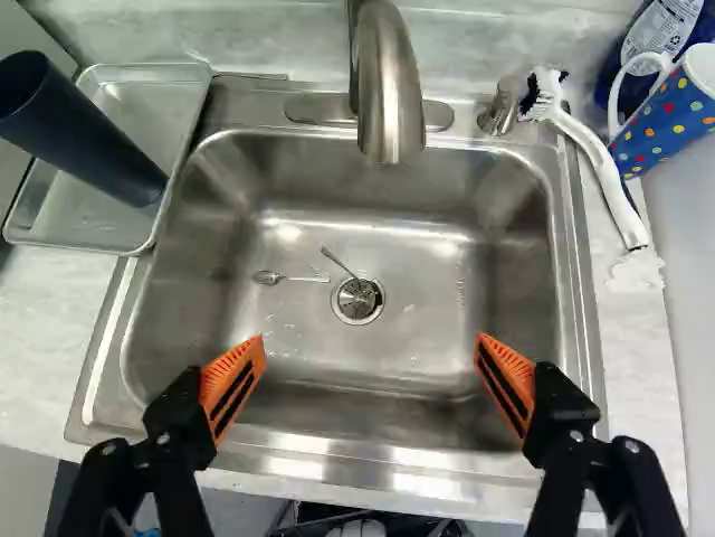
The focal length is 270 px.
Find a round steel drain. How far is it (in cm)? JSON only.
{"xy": [359, 299], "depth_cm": 53.9}
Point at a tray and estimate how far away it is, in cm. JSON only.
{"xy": [152, 101], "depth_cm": 42.8}
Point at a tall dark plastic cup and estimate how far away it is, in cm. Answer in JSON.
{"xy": [68, 116], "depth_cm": 24.6}
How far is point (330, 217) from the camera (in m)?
0.566
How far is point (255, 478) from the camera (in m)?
0.293
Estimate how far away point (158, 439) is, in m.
0.101
